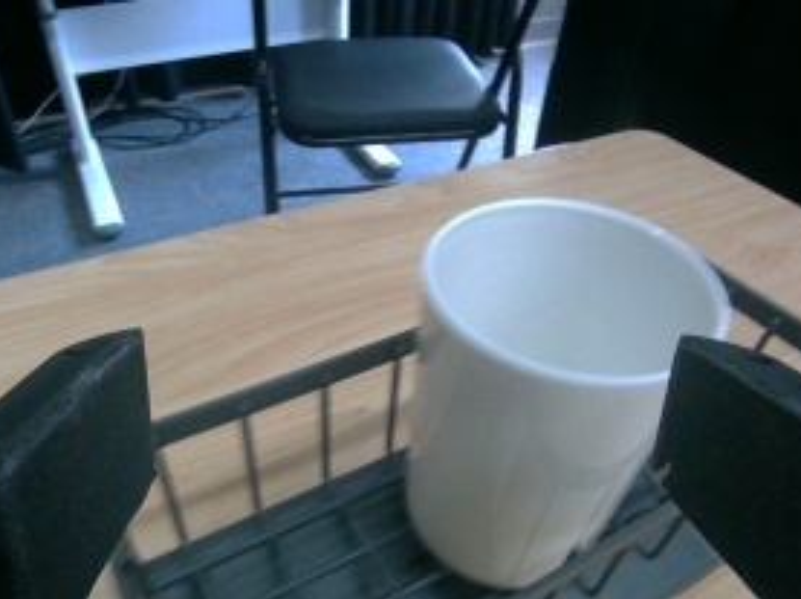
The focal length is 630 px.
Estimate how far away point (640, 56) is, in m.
1.215
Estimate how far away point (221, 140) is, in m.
1.844
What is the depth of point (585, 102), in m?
1.326
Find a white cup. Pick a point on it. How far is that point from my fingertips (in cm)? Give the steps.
Where the fingertips would meet: pixel (400, 389), depth ≈ 11.4 cm
White cup: pixel (545, 392), depth ≈ 13.2 cm
Forward = object depth - fingertip depth = 13.2 - 11.4 = 1.8 cm
Right of the fingertips ≈ 3.2 cm
Down from the fingertips ≈ 0.2 cm
Distance = √(forward² + right² + down²) = √(1.8² + 3.2² + 0.2²) = 3.7 cm
